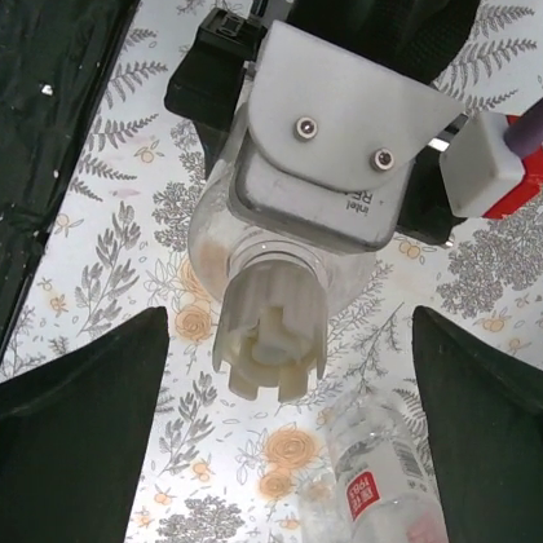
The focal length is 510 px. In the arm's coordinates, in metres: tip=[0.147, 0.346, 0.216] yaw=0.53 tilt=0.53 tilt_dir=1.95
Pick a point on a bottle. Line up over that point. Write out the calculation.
Bottle: at (387, 498)
Where the gripper would land: (289, 317)
Gap right in the image ≈ 0.066 m
Gap up in the image ≈ -0.179 m
Image right, in the arm's axes = (cos(yaw), sin(yaw)) = (cos(0.53), sin(0.53)) = (0.863, 0.506)
Image up, in the arm's axes = (-sin(yaw), cos(yaw)) = (-0.506, 0.863)
Move = gap right × image right + gap up × image up = 0.066 × (0.863, 0.506) + (-0.179) × (-0.506, 0.863) = (0.148, -0.121) m
New position = tip + move = (0.147, 0.346) + (0.148, -0.121) = (0.295, 0.225) m
Length of the move = √(0.148² + (-0.121)²) = 0.191 m
Lined up before the move (within 0.02 m)? 0.191 ≥ 0.02, so no
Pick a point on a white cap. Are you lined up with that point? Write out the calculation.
White cap: at (272, 334)
Where the gripper would land: (289, 317)
Gap right in the image ≈ -0.006 m
Gap up in the image ≈ 0.004 m
Image right, in the arm's axes = (cos(yaw), sin(yaw)) = (cos(0.53), sin(0.53)) = (0.863, 0.506)
Image up, in the arm's axes = (-sin(yaw), cos(yaw)) = (-0.506, 0.863)
Move = gap right × image right + gap up × image up = -0.006 × (0.863, 0.506) + 0.004 × (-0.506, 0.863) = (-0.007, 0.000) m
New position = tip + move = (0.147, 0.346) + (-0.007, 0.000) = (0.140, 0.346) m
Length of the move = √((-0.007)² + 0.000²) = 0.007 m
Lined up (within 0.02 m)? 0.007 < 0.02, so yes
